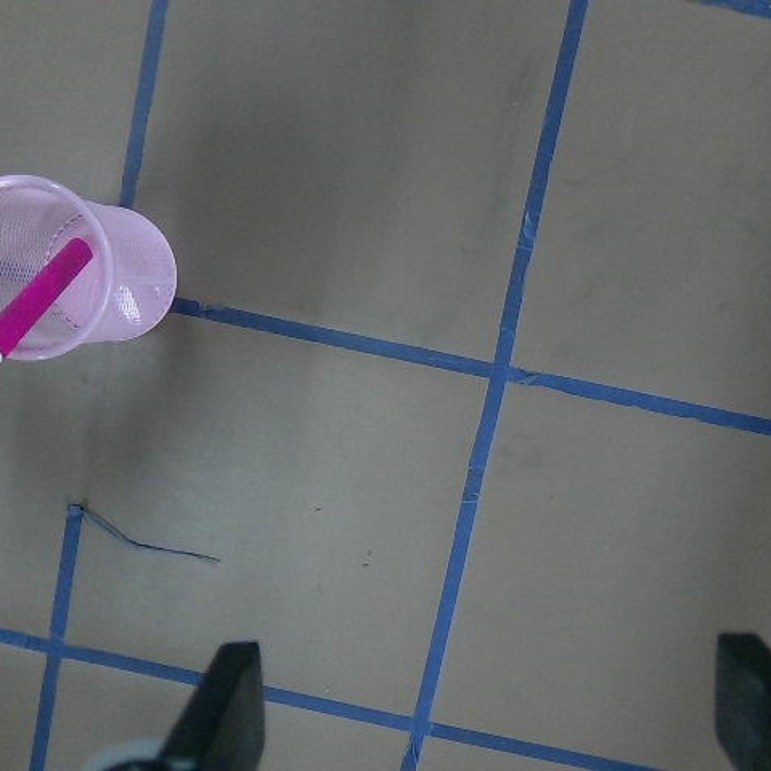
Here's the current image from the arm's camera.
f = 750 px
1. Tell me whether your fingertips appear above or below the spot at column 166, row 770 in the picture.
above
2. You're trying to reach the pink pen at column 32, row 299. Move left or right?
left
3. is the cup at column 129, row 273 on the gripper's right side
no
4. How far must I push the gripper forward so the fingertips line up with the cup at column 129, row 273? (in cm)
23.3 centimeters
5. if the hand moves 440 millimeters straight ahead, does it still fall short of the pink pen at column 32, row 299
no
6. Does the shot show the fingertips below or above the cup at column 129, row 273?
below
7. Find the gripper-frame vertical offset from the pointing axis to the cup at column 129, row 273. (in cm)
9.0 centimeters up
